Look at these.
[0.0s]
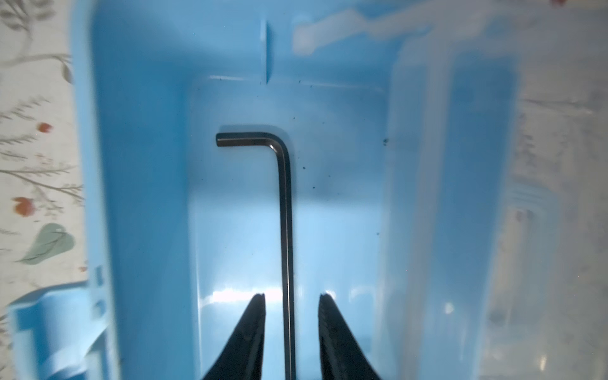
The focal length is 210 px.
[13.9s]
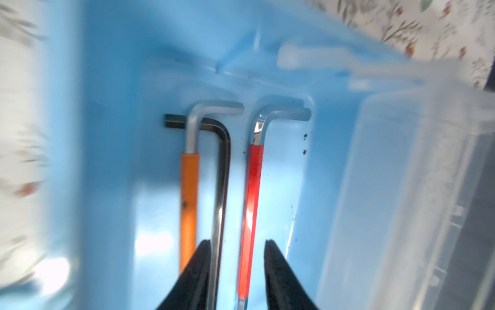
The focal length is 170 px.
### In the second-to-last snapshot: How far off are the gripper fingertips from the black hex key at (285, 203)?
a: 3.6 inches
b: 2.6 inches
b: 2.6 inches

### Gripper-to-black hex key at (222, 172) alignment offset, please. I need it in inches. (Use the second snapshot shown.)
left by 0.4 inches, up by 0.6 inches

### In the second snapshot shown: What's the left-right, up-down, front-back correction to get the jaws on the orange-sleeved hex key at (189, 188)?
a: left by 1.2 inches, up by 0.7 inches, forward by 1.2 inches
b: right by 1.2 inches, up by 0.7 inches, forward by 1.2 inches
a: left by 1.2 inches, up by 0.7 inches, forward by 1.2 inches

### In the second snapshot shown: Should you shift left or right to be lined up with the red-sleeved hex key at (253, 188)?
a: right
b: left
a: right

